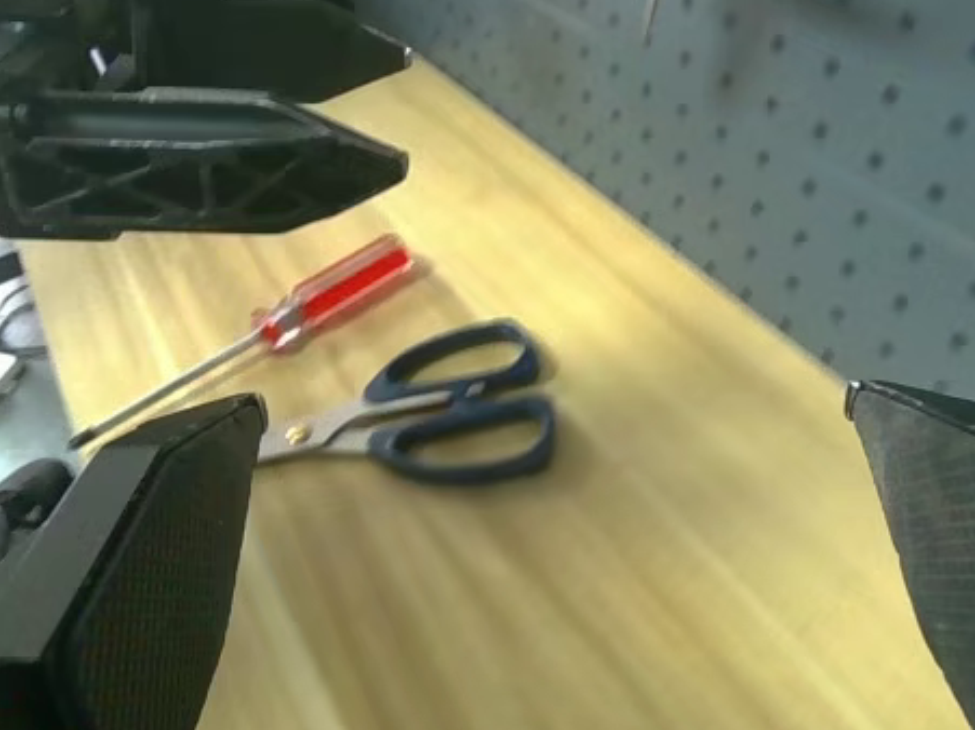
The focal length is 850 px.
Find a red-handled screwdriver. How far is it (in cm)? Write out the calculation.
Position in the image: (379, 264)
Edge pixels: (75, 448), (407, 249)
Size in pixels = sqrt((407 - 75)^2 + (448 - 249)^2) = 387 px
Actual size ≈ 17.1 cm
Distance = focal length * actual size / size in pixels = 850 * 17.1 / 387 = 37.6 cm
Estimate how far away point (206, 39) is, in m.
0.218
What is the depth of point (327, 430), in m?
0.334
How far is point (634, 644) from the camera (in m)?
0.260
